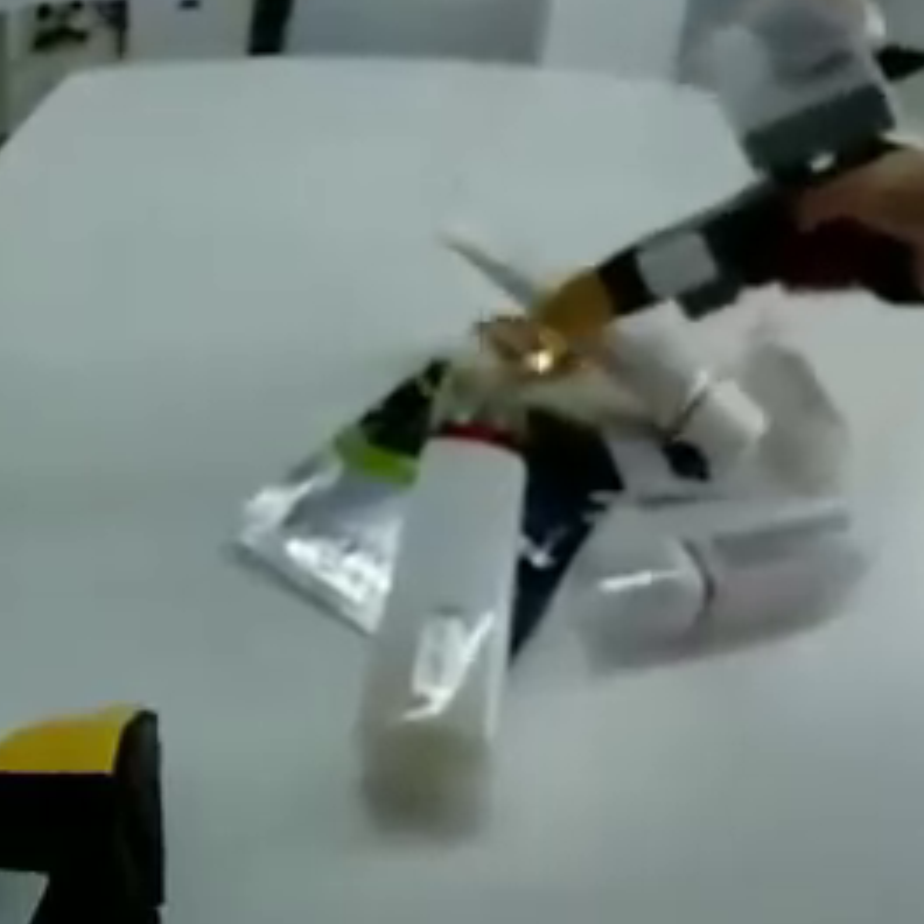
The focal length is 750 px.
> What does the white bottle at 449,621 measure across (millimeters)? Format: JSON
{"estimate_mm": 38}
